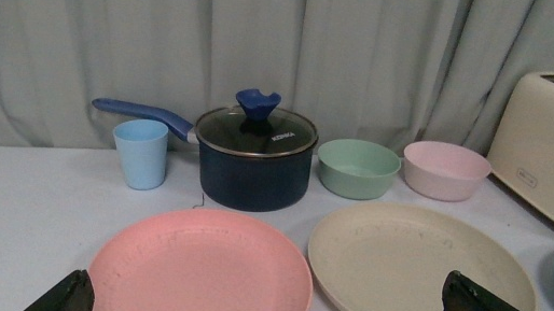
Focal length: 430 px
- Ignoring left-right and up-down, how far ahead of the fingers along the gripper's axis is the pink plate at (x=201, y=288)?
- The pink plate at (x=201, y=288): 26.0 centimetres.
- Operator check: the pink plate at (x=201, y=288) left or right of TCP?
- Confirmed: left.
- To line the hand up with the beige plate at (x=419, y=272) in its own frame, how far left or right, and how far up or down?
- The in-plane displacement from the gripper axis to the beige plate at (x=419, y=272) amounts to 21.3 centimetres to the right and 25.3 centimetres down.
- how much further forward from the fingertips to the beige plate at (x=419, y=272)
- About 28.4 centimetres along the axis.
